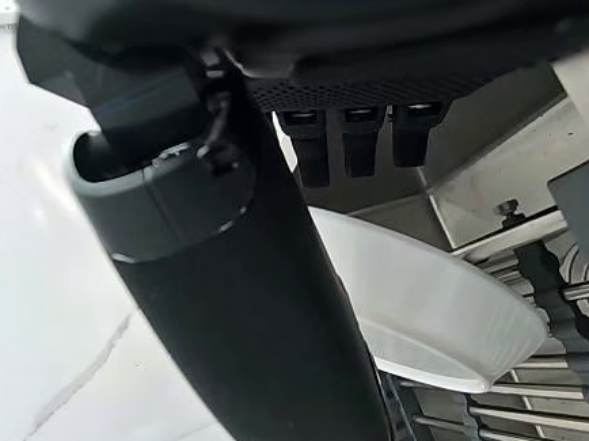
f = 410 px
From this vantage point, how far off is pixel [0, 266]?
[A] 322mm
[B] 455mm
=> [B]
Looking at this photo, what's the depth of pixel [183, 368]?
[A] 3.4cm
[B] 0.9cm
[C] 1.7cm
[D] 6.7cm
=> [D]
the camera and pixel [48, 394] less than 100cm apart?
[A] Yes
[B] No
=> [A]
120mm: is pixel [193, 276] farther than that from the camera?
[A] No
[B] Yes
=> [A]
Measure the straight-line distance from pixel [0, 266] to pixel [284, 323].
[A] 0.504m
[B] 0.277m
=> [A]
